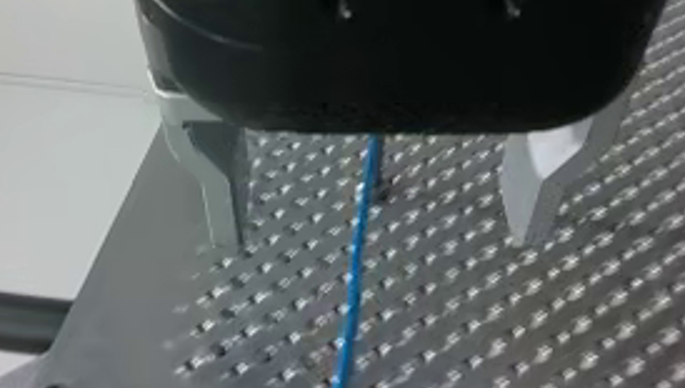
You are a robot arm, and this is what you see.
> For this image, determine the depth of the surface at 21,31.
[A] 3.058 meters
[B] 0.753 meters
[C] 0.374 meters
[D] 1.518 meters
[D]
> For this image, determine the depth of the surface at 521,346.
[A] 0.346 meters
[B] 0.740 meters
[A]
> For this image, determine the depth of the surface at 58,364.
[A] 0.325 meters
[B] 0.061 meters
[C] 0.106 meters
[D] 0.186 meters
[A]
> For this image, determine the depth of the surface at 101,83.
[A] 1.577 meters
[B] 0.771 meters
[A]
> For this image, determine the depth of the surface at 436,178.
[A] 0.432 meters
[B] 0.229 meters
[A]
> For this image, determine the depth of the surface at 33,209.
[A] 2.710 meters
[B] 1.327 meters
[B]
